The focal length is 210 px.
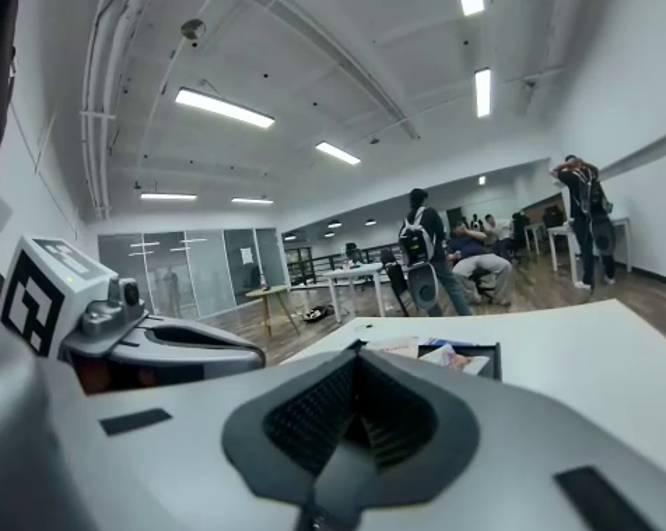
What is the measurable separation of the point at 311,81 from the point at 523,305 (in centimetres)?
392.4

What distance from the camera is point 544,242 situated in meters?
3.244

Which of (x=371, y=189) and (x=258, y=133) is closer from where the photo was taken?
(x=258, y=133)

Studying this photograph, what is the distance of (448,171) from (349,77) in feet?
9.011

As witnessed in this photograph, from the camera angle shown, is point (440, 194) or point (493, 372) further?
point (440, 194)

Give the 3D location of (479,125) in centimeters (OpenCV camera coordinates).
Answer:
(286.9, -279.5, 305.9)

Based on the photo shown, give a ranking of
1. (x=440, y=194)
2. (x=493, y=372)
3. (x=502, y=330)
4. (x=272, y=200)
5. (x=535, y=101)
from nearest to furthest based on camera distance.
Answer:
(x=493, y=372) → (x=502, y=330) → (x=535, y=101) → (x=440, y=194) → (x=272, y=200)

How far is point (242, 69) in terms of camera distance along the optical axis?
1.850 m

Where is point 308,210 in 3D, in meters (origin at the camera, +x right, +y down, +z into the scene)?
(-0.682, -1.486, 5.608)

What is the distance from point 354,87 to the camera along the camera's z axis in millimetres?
2448

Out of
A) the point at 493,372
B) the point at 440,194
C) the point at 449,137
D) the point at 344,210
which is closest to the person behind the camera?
the point at 493,372

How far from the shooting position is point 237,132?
123.10 inches

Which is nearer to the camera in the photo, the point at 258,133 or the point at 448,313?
the point at 448,313

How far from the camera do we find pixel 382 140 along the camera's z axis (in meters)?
4.029

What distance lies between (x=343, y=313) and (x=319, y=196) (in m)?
3.327

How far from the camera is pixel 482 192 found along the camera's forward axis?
12.422 feet

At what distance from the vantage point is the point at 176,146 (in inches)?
120.31

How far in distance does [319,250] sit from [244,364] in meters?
5.642

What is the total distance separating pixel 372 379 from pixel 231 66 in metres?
3.142

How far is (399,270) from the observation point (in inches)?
107.61

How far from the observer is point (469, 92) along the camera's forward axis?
7.884ft

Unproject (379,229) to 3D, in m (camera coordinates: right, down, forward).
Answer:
(1.144, -0.871, 5.029)

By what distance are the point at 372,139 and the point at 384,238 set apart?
232.5 centimetres
